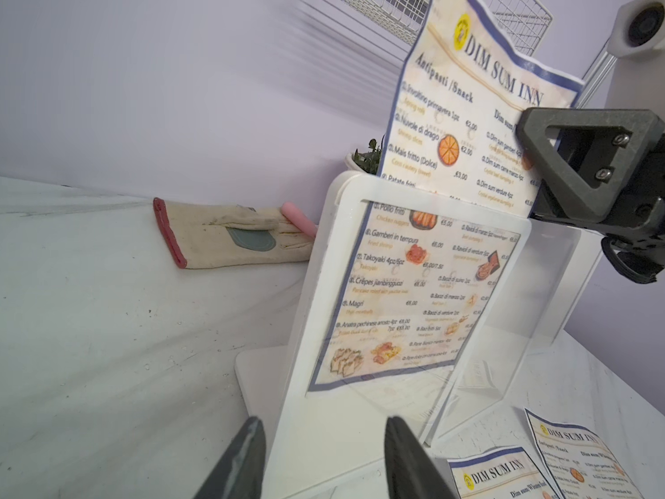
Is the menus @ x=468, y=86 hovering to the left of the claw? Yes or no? No.
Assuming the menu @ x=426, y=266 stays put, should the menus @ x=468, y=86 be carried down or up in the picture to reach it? Down.
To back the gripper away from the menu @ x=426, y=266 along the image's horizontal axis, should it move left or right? Left.
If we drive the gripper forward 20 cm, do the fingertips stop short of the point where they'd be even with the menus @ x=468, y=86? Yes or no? No.
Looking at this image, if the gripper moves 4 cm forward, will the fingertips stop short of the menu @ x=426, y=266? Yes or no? Yes.
